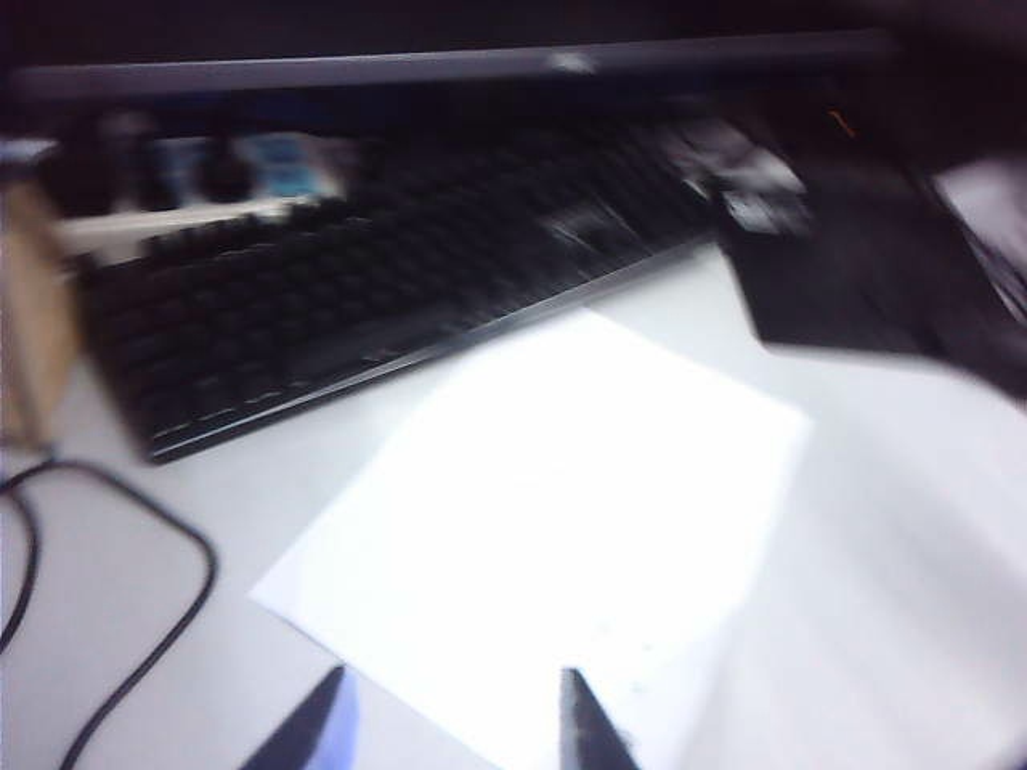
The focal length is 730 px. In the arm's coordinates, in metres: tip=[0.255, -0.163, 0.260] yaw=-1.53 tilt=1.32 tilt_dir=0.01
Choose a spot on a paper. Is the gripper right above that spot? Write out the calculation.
Paper: at (546, 528)
Where the gripper would land: below the image
Gap right in the image ≈ 0.053 m
Gap up in the image ≈ 0.193 m
Image right, in the arm's axes = (cos(yaw), sin(yaw)) = (cos(-1.53), sin(-1.53)) = (0.041, -0.999)
Image up, in the arm's axes = (-sin(yaw), cos(yaw)) = (0.999, 0.041)
Move = gap right · image right + gap up · image up = 0.053 · (0.041, -0.999) + 0.193 · (0.999, 0.041) = (0.195, -0.045) m
Target = tip + move = (0.255, -0.163) + (0.195, -0.045) = (0.450, -0.208) m
Length of the move = √(0.195² + (-0.045)²) = 0.200 m
Lined up (within 0.02 m)? 0.200 ≥ 0.02, so no
